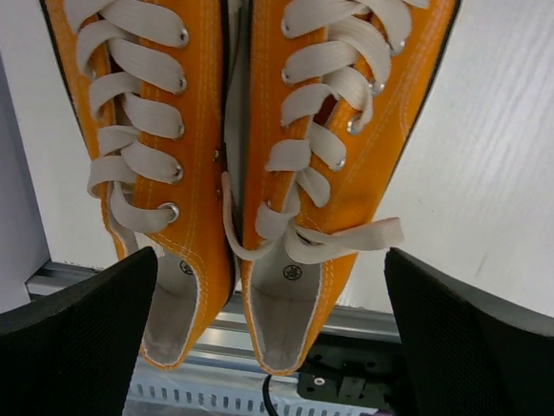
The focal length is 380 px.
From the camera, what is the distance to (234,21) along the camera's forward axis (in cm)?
16.0

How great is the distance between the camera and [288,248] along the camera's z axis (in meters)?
0.159

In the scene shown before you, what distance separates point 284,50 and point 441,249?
16.2 centimetres

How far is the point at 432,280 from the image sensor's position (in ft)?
0.338

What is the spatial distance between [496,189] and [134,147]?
0.190 metres

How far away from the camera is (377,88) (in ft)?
0.470

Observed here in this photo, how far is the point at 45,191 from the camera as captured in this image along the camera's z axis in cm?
24.0

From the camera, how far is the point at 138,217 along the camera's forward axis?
14.1 cm

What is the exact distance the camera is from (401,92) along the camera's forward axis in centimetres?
15.0

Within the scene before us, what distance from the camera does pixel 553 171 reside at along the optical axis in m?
0.200

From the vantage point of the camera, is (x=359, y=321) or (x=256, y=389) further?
(x=256, y=389)

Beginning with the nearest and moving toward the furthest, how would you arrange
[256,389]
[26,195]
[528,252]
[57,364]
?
1. [57,364]
2. [528,252]
3. [26,195]
4. [256,389]

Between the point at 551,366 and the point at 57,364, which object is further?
the point at 57,364

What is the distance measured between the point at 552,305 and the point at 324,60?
23.6 centimetres

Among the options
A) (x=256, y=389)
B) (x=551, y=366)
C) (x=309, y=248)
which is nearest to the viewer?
(x=551, y=366)

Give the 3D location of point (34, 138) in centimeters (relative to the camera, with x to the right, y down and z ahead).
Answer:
(-14.4, -4.1, 22.0)

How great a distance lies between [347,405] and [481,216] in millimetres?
203

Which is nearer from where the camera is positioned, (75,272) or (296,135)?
(296,135)

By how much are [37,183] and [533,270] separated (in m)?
0.320

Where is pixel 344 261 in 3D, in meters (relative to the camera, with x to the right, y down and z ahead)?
(0.033, 0.026, 0.183)

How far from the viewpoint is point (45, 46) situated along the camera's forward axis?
19.2 cm

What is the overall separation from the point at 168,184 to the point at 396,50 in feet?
0.327

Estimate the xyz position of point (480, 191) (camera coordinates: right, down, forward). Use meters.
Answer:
(0.115, -0.009, 0.210)
